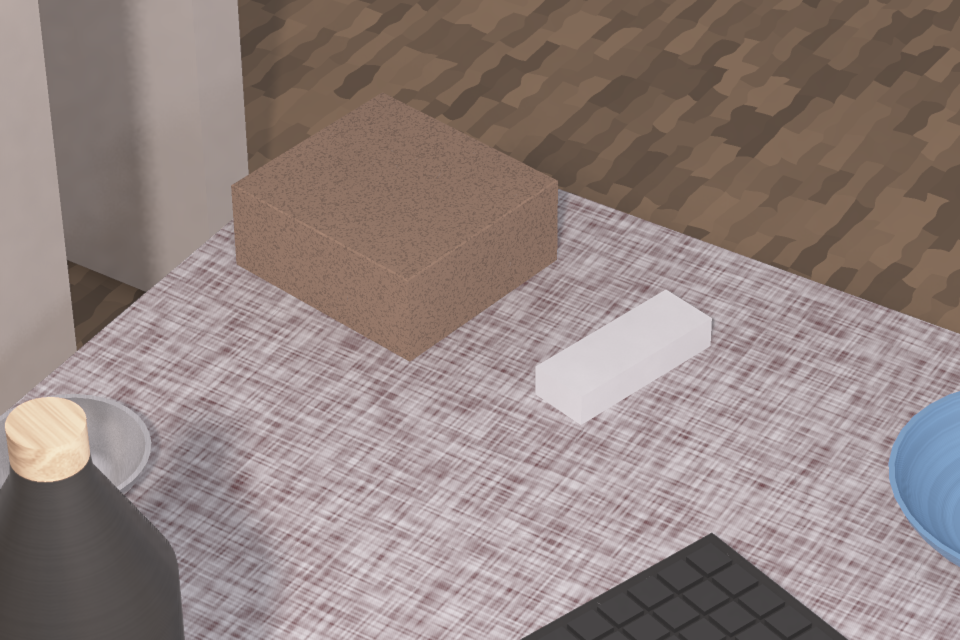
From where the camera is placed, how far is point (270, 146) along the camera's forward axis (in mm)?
3032

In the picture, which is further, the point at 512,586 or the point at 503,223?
the point at 503,223

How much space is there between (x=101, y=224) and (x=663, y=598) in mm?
1415

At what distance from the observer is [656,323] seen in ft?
5.459

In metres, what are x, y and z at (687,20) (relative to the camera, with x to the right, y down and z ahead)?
(0.215, -0.310, 3.207)

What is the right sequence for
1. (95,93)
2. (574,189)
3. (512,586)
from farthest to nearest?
(574,189) → (95,93) → (512,586)

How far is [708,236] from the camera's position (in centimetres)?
291.1

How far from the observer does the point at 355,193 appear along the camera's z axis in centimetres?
169.7

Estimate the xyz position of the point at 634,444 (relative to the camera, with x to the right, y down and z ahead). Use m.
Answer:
(0.081, 0.065, 1.615)

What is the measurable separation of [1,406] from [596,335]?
58.9 cm

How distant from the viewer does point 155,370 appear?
1666 millimetres

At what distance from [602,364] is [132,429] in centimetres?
24.9

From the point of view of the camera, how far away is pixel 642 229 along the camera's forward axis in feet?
5.785

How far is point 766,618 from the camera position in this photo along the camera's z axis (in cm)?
148.6

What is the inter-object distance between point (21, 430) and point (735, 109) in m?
1.996

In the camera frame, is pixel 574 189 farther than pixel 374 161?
Yes

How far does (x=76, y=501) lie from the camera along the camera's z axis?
1.153 m

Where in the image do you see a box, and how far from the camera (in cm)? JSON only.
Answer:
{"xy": [395, 224], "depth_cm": 167.4}
